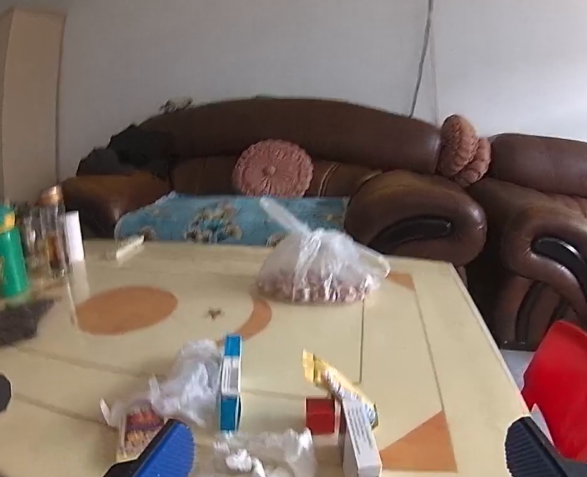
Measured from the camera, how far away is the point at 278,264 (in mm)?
699

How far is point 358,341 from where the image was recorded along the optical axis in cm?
54.9

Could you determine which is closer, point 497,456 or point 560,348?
point 497,456

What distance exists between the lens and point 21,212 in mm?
817

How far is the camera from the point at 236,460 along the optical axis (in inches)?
10.48

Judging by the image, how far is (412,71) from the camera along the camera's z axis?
1.953m

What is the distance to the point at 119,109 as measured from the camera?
2.360m

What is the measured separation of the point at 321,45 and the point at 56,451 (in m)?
2.183

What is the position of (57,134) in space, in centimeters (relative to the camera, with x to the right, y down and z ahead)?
(-182.1, -87.6, 253.0)

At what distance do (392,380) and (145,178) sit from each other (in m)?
1.675

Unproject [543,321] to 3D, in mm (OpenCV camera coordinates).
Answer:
(970, 293, 1267)

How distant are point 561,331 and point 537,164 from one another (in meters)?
1.440

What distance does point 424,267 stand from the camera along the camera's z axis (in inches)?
34.32

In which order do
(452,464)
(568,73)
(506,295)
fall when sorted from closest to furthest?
(452,464), (506,295), (568,73)

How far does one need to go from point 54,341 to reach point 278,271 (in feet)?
1.351

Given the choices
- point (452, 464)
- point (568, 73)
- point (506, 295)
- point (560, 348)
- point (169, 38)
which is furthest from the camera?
point (169, 38)

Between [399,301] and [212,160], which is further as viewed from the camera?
[212,160]

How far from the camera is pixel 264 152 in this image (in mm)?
1805

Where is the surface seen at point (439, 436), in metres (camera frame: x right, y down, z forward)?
(0.154, 0.207, 0.353)

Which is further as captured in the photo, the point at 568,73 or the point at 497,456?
the point at 568,73

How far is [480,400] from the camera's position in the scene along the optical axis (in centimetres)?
40.6

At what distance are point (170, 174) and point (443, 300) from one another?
164.9 cm

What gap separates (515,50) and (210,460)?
2363 millimetres
